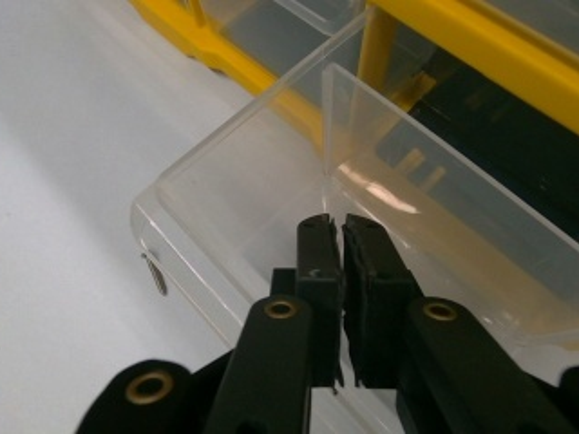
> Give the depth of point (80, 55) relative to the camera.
26.8 cm
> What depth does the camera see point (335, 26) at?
13.6 cm
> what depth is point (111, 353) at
19.2 cm
